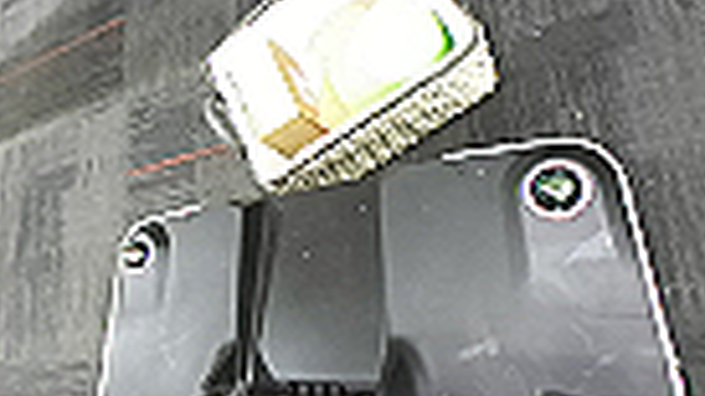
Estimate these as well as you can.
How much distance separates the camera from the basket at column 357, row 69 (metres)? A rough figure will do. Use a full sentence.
The basket at column 357, row 69 lies at roughly 0.69 m from the camera.
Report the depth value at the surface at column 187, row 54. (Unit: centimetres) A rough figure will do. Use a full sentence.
Measured from the camera, the surface at column 187, row 54 is 104 cm away.
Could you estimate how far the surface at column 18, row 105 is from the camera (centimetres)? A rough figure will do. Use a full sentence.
In camera coordinates, the surface at column 18, row 105 has a depth of 130 cm.
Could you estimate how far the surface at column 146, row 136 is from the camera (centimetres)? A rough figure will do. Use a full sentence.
Measured from the camera, the surface at column 146, row 136 is 105 cm away.
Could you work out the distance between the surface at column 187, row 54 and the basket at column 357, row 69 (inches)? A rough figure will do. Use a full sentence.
The distance from the surface at column 187, row 54 to the basket at column 357, row 69 is 22 in.
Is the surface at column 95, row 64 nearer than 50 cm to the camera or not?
No
